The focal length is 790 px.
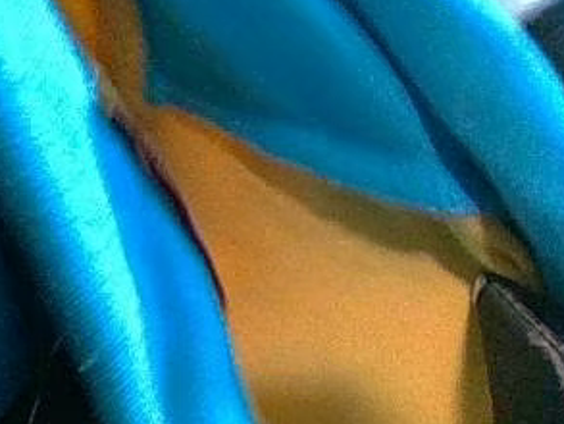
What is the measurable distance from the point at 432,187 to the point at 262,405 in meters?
0.037

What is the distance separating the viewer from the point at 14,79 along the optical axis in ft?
0.216

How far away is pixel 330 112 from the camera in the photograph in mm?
98

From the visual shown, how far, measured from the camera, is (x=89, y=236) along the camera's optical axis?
7.2 centimetres

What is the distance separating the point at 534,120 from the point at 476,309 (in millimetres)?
29

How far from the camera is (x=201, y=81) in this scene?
10.1cm

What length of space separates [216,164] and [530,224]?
41 millimetres

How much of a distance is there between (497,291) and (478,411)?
0.052 ft

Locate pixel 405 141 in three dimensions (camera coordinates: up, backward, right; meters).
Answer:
(0.009, -0.099, 0.015)

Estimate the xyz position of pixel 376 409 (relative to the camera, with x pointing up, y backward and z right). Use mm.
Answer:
(-26, -105, 12)

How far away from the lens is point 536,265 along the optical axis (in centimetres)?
10.3

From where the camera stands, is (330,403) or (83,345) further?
(330,403)

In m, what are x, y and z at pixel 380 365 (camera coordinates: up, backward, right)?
(-0.020, -0.106, 0.013)

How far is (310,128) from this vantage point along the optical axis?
101 millimetres

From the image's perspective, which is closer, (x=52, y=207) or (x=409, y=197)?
(x=52, y=207)

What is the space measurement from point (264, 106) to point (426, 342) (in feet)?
0.125

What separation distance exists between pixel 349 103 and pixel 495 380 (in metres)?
0.040

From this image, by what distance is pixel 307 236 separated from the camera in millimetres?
108

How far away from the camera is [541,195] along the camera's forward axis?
0.309 ft

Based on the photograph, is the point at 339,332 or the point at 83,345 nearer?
the point at 83,345

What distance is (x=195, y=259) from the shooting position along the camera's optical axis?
0.096 metres
